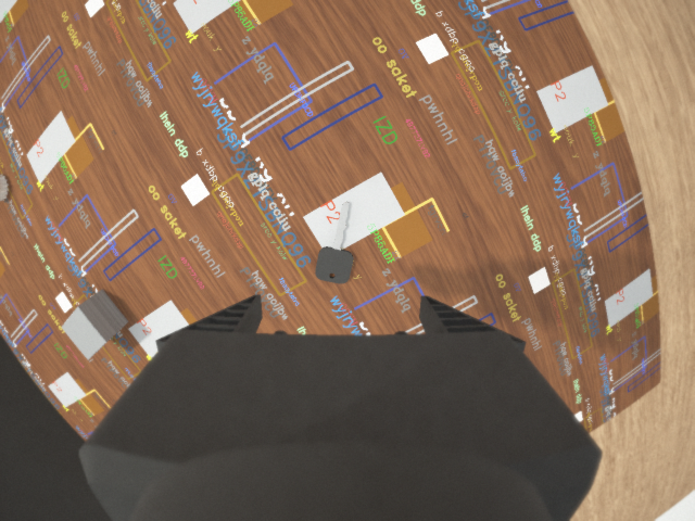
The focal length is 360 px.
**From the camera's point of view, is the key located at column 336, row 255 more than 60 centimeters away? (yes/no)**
no

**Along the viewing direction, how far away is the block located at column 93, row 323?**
I'd say 23.5 centimeters.

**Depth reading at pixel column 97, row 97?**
Estimated at 21.2 centimeters.

